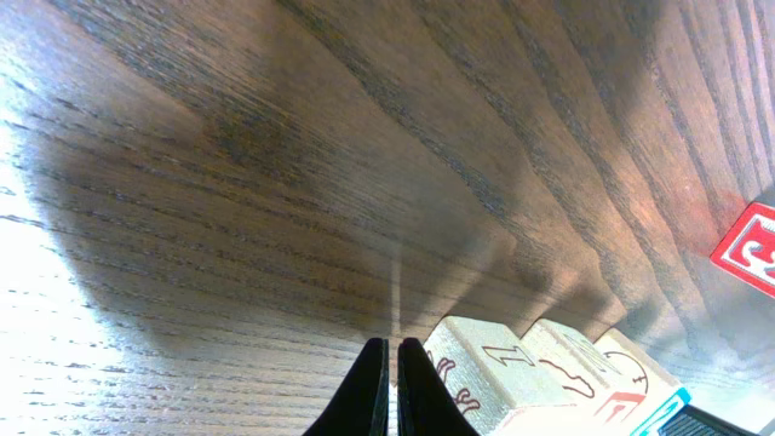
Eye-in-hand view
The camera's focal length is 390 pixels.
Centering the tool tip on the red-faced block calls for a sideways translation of 0.146 m right.
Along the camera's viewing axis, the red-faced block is 0.160 m out.
